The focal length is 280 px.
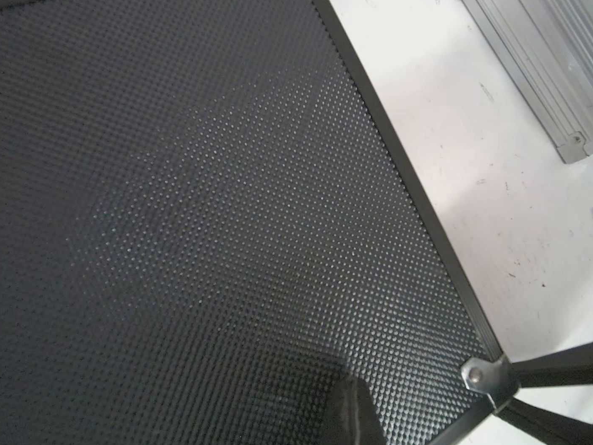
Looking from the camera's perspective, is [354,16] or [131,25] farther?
[354,16]

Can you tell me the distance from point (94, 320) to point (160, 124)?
64 mm

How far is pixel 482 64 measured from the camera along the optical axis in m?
0.186

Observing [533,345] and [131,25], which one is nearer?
[131,25]

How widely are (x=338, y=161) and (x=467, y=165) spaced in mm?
114

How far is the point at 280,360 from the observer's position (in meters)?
0.102

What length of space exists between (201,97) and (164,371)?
90 mm

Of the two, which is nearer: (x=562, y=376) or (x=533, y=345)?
(x=562, y=376)

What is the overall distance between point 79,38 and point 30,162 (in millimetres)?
44

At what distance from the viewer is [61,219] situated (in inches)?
3.83

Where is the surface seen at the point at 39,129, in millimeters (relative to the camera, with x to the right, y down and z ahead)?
(-84, -29, 101)

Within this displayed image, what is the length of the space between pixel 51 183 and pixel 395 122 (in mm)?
165

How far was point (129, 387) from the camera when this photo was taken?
0.094 metres

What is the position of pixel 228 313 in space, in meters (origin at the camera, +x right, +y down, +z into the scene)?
(-0.023, 0.029, 0.101)

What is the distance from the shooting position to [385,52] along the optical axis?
17.6cm

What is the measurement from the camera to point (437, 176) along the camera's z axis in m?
0.171

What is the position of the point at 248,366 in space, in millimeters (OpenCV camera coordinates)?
(-16, 46, 100)

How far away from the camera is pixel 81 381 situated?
0.303 ft

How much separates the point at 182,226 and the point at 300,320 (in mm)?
52

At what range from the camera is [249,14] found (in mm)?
118

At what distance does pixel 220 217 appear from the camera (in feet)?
0.341
